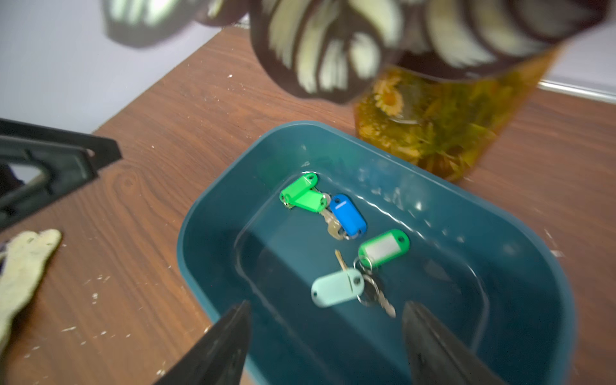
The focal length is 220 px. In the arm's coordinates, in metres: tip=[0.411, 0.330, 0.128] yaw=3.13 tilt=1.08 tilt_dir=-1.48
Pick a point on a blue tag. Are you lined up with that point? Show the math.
Blue tag: pixel (345, 211)
Spot straight below the gripper: (339, 333)
Error right in the image ≈ 0.013 m
Error up in the image ≈ 0.097 m
Image right, in the arm's axes = (cos(yaw), sin(yaw)) = (cos(3.13), sin(3.13)) = (-1.000, 0.012)
Image up, in the arm's axes = (-sin(yaw), cos(yaw)) = (-0.012, -1.000)
Move = error right × image right + error up × image up = 0.013 × (-1.000, 0.012) + 0.097 × (-0.012, -1.000) = (-0.014, -0.097) m
Goal = tip + move = (0.411, 0.330) + (-0.014, -0.097) = (0.397, 0.233) m
Length of the move = √((-0.014)² + (-0.097)²) = 0.098 m
Lined up (within 0.02 m)? 0.098 ≥ 0.02, so no
